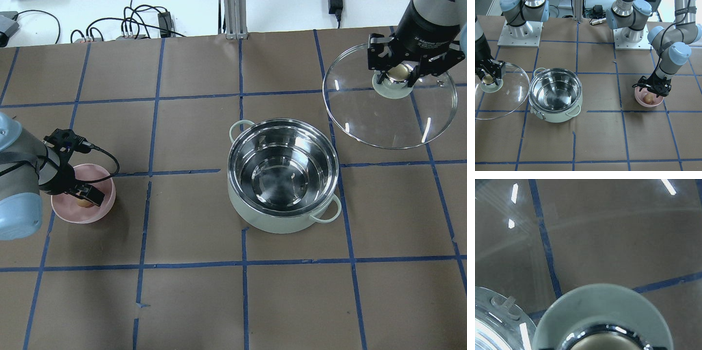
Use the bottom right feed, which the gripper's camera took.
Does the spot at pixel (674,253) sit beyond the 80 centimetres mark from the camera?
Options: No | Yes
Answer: No
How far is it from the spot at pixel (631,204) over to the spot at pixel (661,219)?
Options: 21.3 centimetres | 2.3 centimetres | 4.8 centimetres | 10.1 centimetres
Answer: 4.8 centimetres
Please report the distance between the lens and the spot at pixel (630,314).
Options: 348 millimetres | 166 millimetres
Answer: 166 millimetres
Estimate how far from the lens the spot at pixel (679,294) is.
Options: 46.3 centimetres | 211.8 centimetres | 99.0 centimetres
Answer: 46.3 centimetres
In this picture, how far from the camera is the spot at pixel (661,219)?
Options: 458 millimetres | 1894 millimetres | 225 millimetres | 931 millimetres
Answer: 458 millimetres
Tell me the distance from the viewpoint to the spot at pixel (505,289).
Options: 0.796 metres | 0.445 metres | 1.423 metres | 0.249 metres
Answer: 0.445 metres
